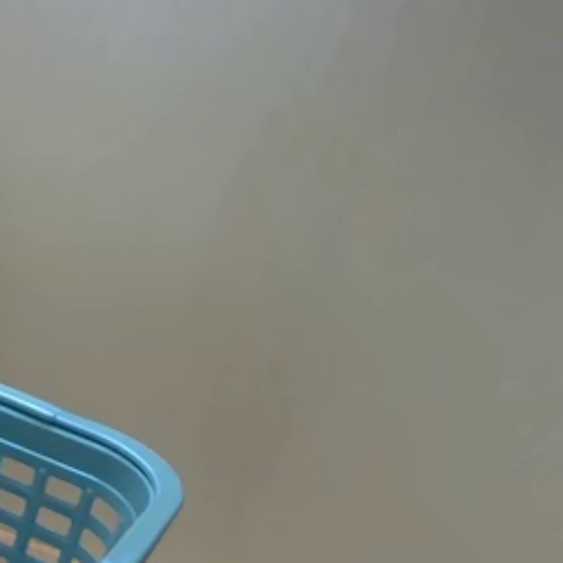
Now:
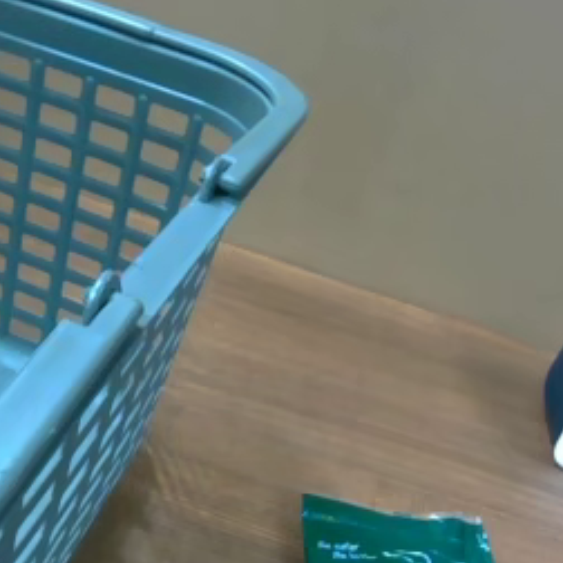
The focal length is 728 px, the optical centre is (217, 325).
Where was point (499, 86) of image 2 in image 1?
[362, 440]
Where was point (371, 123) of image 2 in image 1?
[254, 467]
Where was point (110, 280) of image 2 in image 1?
out of view
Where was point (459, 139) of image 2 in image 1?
[331, 484]
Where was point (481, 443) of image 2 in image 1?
out of view
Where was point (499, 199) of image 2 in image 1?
[371, 538]
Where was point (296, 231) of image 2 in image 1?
out of view
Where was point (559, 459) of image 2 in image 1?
out of view
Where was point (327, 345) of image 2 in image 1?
out of view
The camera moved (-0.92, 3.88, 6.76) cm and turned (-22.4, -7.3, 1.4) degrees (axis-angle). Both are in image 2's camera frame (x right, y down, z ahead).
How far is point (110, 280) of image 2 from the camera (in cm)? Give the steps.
Match in image 1: out of view, so can't triangulate
Estimated depth: about 19.2 cm
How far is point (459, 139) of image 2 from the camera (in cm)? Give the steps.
Match in image 1: (331, 484)
Lens distortion: small
With the camera's turn undone = (331, 484) rotated by (22.4, 7.3, -1.4) degrees = (429, 192)
Shift in y = 192 - 139 = 53 px
Pixels from centre = 192 - 325 = -133 px
Depth = (focal length * move down - pixels from centre * move ahead) / shift = (728 * 3.88 - (-133) * 6.76) / 53 = (2824.64 - (-899.08)) / 53 = 3723.72 / 53 = 70.3 cm
